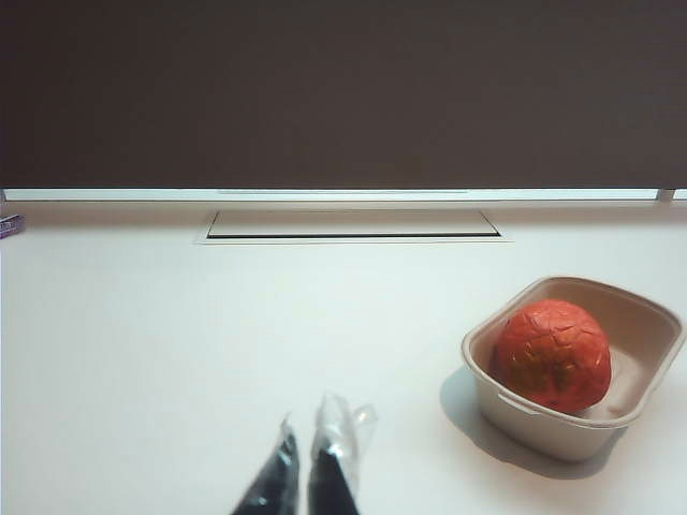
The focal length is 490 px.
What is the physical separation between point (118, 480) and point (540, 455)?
10.16 inches

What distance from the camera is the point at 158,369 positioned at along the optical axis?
380 mm

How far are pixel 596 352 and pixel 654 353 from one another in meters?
0.106

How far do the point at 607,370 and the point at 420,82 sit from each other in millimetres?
469

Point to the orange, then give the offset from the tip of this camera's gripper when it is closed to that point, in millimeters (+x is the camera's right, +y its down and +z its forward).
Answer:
(553, 354), offset (137, 23, 216)

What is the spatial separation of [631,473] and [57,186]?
75.0 cm

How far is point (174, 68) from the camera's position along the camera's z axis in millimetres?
630

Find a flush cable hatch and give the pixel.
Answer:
[352, 223]

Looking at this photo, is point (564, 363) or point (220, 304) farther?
point (220, 304)

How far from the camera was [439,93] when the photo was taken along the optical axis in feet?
2.191

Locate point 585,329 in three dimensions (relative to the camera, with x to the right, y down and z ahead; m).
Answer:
(0.151, 0.046, 0.317)

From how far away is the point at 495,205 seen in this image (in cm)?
74.1

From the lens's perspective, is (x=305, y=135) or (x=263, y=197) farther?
(x=263, y=197)

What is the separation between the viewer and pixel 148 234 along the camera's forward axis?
2.014ft

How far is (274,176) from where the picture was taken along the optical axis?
0.712 m

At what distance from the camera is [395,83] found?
2.154 ft

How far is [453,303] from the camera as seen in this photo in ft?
1.574

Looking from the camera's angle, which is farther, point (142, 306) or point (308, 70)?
point (308, 70)

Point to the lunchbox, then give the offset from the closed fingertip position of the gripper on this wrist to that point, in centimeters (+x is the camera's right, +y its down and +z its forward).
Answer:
(535, 420), offset (11.7, 5.7, 19.4)

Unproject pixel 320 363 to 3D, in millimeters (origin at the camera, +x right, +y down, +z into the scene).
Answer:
(-26, 84, 391)
